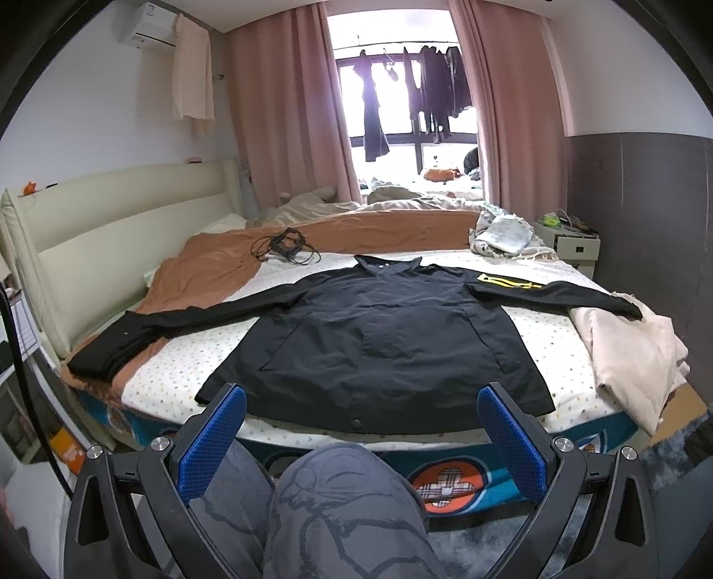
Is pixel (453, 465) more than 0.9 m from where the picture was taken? No
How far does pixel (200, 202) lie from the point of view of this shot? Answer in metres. Approx. 1.456 m
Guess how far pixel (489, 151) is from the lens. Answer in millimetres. Approx. 1485 mm
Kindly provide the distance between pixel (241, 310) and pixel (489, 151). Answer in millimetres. Approx. 1777 mm
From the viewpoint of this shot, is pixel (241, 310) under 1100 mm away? Yes
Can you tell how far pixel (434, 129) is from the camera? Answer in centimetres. Approx. 204.1 cm
